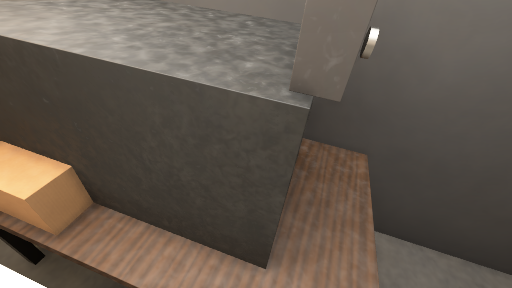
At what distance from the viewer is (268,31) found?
790 mm

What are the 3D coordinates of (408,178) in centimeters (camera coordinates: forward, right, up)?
(138.4, 93.5, -21.2)

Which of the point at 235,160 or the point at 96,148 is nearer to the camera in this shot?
the point at 235,160

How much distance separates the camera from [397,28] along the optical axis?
0.972 m

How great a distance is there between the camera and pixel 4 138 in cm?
86.8

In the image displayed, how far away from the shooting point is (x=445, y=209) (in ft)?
4.692

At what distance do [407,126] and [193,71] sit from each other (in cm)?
119.0

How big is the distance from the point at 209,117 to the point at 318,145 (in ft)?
3.453

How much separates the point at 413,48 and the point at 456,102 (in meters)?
0.344

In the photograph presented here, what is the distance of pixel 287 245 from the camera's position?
893 mm

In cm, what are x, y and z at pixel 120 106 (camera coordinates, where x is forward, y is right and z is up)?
(54.7, -32.8, 9.1)

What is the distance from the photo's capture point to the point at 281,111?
41.4 centimetres

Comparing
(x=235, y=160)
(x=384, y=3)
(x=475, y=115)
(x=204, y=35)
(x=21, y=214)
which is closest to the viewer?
(x=235, y=160)

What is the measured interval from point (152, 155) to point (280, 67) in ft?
1.359

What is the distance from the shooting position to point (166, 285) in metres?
0.750

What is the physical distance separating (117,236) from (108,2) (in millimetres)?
941

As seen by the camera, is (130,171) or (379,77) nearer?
(130,171)

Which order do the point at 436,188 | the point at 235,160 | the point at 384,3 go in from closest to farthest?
the point at 235,160, the point at 384,3, the point at 436,188

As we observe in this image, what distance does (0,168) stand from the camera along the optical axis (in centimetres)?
78.8

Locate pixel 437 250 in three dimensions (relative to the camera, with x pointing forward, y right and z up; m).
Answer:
(1.659, 1.334, -0.783)

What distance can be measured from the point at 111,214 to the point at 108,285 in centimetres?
71.2

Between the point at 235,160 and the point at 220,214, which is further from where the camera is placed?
the point at 220,214

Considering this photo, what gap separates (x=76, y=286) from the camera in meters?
1.298
